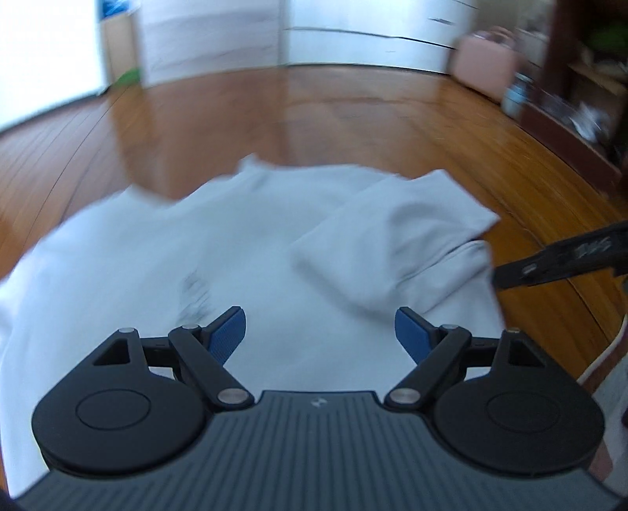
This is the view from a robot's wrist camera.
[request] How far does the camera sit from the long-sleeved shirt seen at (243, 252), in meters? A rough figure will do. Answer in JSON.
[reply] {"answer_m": 0.24}
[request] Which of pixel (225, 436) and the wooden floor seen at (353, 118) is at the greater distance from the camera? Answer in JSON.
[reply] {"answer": "wooden floor seen at (353, 118)"}
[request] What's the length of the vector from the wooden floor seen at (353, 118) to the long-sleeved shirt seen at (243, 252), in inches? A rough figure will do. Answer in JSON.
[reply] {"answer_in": 16}
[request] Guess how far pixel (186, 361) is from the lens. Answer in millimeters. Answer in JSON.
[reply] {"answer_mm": 76}
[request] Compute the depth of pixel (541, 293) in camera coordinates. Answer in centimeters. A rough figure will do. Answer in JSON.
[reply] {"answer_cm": 27}
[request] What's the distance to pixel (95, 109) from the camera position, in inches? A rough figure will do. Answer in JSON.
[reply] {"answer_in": 23}
